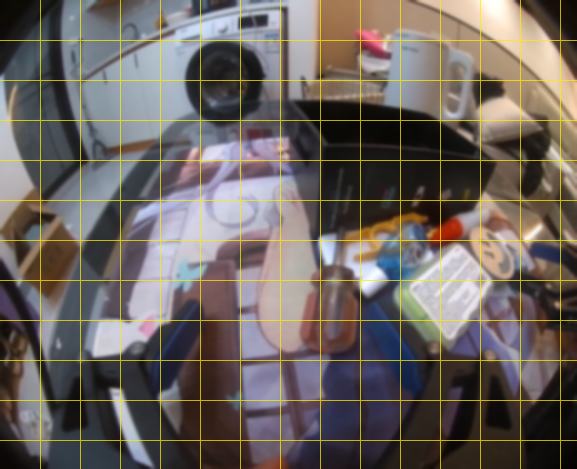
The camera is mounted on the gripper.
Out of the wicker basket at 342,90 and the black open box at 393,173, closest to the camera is the black open box.
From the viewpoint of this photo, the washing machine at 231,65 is 93.2 cm away.
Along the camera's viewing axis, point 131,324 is 11.7 cm out.
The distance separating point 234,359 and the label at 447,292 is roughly 13.8 cm.
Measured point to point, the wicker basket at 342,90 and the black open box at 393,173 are 118.2 cm apart.
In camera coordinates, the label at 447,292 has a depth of 11.4 cm.
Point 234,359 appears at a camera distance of 10.9 cm.
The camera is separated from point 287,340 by 11.8 cm.
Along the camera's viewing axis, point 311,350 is 11.3 cm out.
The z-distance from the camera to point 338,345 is 10.0 cm.
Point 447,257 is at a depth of 13.2 cm.
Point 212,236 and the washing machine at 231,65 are 126.6 cm apart.
